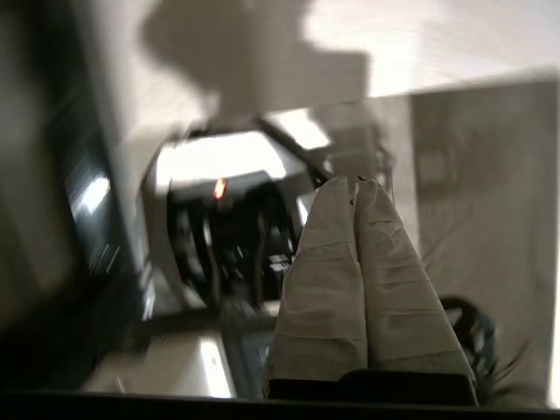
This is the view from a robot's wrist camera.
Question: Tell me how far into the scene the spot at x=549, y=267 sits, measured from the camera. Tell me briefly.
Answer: The depth is 13.9 in.

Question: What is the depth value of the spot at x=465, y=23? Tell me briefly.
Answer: Its depth is about 11.2 in.

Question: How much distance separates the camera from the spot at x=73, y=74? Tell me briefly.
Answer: Roughly 12.3 in from the viewpoint.

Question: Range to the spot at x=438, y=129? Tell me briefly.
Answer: Depth: 12.4 in.

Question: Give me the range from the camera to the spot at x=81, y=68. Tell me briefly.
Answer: Approximately 12.3 in.

